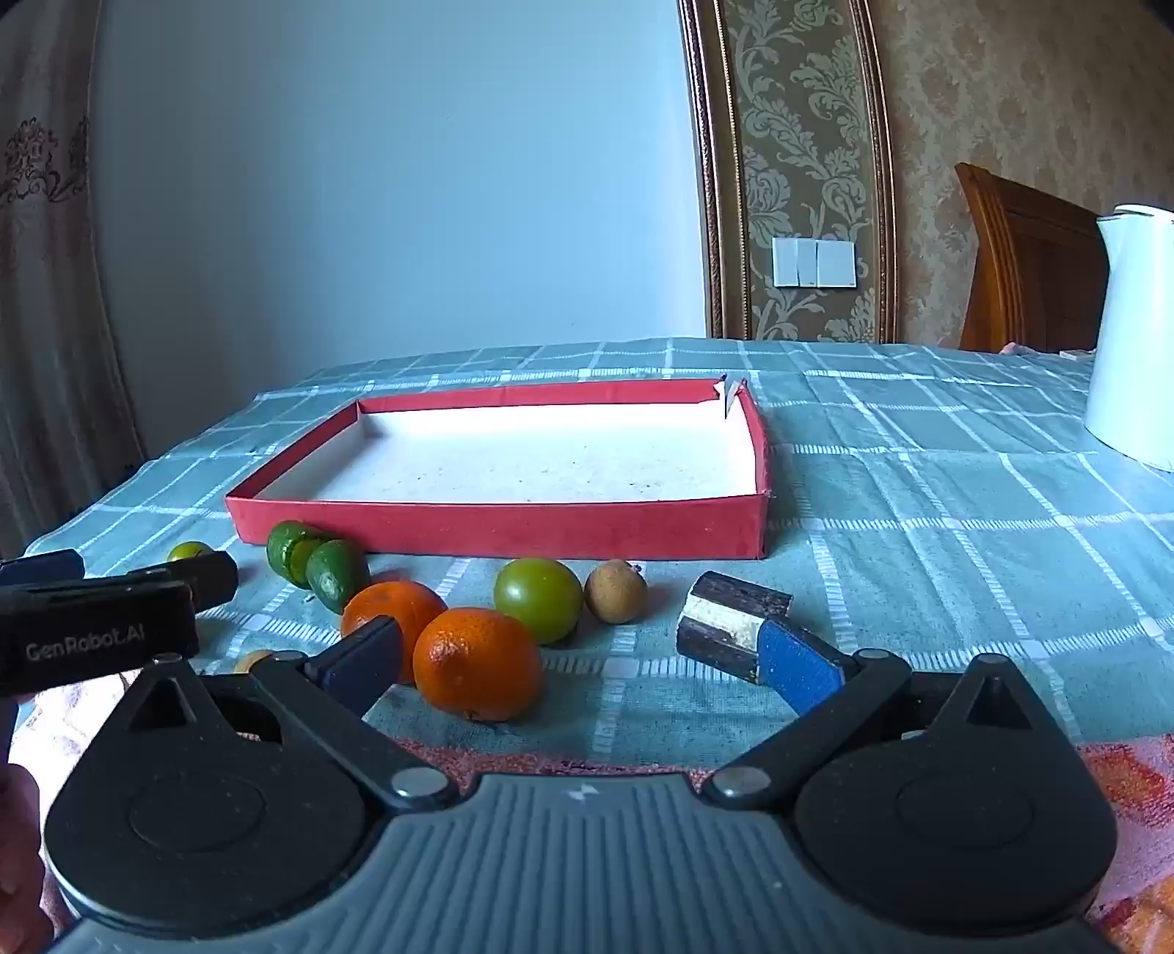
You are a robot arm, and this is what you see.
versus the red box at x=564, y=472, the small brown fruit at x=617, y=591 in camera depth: closer
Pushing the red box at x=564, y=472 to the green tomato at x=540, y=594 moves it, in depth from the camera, closer
